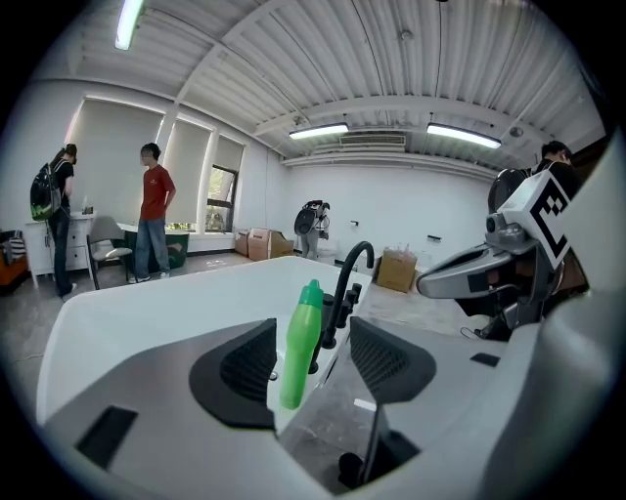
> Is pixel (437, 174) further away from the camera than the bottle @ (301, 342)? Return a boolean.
True
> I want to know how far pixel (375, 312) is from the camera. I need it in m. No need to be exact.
About 1.6 metres
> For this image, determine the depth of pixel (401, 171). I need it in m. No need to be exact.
About 2.7 metres
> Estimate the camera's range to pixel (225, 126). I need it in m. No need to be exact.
About 2.3 metres
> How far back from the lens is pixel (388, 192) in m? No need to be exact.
About 2.9 metres
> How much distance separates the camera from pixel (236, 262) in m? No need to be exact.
About 2.6 metres
